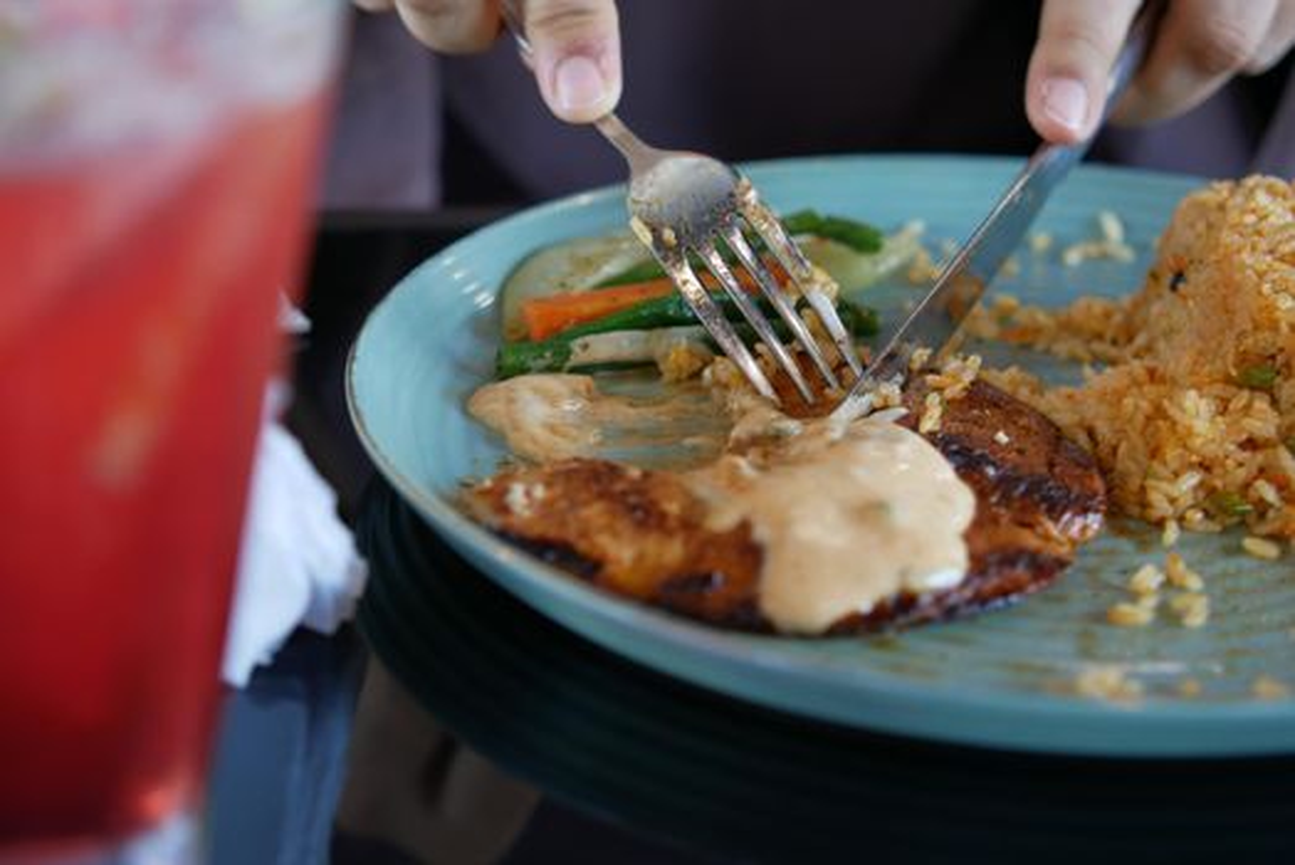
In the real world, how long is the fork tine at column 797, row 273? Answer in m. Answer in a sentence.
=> Measured end to end, the fork tine at column 797, row 273 is approximately 0.057 meters.
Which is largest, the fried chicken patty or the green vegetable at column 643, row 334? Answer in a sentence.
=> The bigger of the two, the fried chicken patty or the green vegetable at column 643, row 334, is the fried chicken patty.
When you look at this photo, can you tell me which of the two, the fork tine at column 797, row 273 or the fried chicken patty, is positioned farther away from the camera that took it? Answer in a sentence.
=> Of the pair the fork tine at column 797, row 273 and the fried chicken patty, the one farther out is the fork tine.
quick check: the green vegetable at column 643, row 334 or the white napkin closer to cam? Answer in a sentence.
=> Between the green vegetable at column 643, row 334 and the white napkin, the one closer to the camera is the white napkin.
